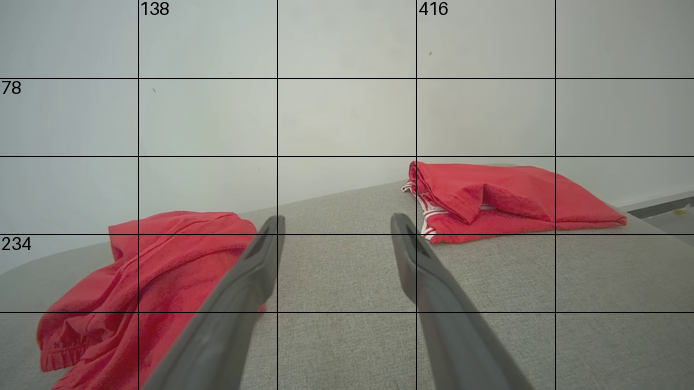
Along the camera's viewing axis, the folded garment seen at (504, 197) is 281mm out.
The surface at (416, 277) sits 82mm from the camera.
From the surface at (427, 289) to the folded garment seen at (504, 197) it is 252mm.
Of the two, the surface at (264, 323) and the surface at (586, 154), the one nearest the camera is the surface at (264, 323).
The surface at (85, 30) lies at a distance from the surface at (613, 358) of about 875mm.
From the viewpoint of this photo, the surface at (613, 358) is 167mm away.
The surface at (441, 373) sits 63mm from the camera.
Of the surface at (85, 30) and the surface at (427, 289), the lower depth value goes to the surface at (427, 289).
